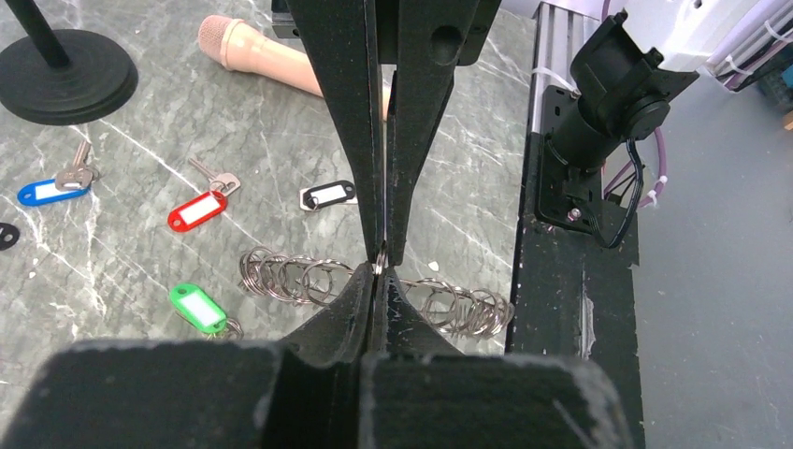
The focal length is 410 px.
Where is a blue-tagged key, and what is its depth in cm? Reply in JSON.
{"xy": [39, 194], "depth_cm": 31.8}
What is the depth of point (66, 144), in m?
0.35
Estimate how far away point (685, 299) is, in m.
0.39
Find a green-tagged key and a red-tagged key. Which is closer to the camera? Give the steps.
Green-tagged key: pixel (199, 311), depth ~ 29.5 cm
Red-tagged key: pixel (194, 212), depth ~ 33.5 cm
Comparison: 29.5 < 33.5
Closer to the camera: green-tagged key
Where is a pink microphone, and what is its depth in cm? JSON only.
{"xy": [232, 42], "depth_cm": 38.8}
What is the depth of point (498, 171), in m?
0.43
